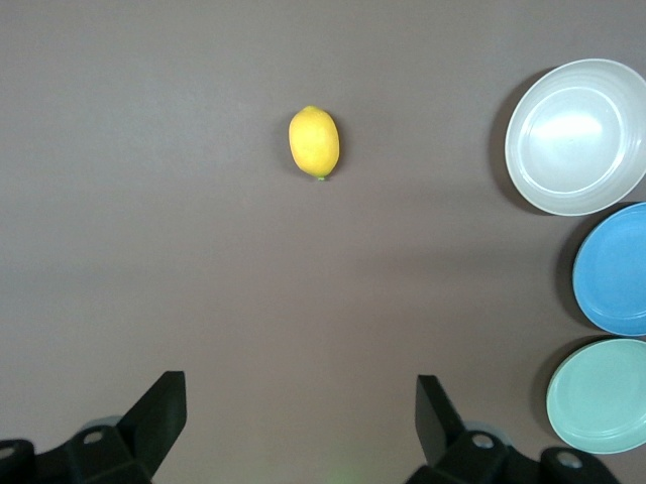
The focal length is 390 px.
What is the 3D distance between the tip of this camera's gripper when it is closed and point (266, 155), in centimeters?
42.2

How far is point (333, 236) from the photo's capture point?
0.562 metres

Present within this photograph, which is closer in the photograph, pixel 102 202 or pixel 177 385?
pixel 177 385

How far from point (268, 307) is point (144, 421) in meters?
0.473

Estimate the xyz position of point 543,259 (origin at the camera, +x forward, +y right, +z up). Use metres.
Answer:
(0.567, 0.317, -0.019)

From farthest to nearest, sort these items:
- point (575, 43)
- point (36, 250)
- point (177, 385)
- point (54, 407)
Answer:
point (54, 407)
point (36, 250)
point (575, 43)
point (177, 385)

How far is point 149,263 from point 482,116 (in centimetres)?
51.3

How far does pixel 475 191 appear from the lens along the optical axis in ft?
1.788

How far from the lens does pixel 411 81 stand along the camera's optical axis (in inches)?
20.21

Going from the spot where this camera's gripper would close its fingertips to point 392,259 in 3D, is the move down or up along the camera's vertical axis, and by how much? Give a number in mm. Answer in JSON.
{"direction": "up", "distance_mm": 43}

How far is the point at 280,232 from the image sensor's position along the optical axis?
56.1 centimetres

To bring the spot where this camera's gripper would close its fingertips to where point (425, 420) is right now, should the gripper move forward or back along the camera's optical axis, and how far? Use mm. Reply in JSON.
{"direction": "back", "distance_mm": 28}

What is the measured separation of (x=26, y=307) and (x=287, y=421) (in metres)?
0.439

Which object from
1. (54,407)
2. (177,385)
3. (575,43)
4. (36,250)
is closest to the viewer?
(177,385)

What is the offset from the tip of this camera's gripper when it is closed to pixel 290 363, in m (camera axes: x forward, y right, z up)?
(0.444, -0.046, -0.120)

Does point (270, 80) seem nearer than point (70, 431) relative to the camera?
Yes

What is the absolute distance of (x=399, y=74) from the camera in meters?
0.511

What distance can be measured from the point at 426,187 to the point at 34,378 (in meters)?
0.675

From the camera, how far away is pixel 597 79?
0.499m

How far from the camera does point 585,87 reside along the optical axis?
1.658 feet

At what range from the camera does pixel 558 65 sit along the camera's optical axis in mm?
507

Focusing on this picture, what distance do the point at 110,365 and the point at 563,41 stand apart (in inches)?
31.37

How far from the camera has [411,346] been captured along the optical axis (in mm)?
599

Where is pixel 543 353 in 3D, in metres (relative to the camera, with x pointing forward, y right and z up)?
(0.600, 0.336, -0.166)

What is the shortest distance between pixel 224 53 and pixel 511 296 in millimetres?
528

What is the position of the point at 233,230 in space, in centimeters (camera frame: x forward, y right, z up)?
(56.1, -13.2, 2.3)

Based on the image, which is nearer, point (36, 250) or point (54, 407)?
point (36, 250)
